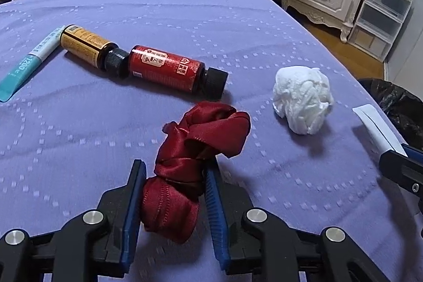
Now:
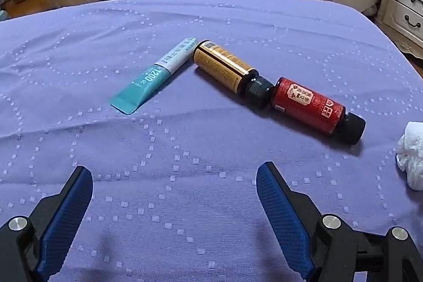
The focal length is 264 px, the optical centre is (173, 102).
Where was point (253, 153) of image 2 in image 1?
[113, 119]
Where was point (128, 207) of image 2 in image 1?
[4, 182]
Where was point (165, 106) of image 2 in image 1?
[35, 89]
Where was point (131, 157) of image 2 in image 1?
[5, 138]
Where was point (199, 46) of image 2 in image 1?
[64, 31]
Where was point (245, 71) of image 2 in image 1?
[102, 45]
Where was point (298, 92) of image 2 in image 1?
[152, 55]
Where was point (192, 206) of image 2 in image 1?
[55, 173]
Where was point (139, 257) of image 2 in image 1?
[14, 226]
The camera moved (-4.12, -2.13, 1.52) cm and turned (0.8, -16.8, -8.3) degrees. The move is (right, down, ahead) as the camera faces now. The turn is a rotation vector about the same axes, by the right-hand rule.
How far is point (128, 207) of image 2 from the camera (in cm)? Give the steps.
In image 1: (4, 182)
Lens distortion: too large to triangulate
Estimated depth ~ 13.9 cm
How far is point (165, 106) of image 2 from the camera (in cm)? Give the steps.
In image 1: (35, 89)
Lens distortion: too large to triangulate
Estimated depth ~ 19.3 cm
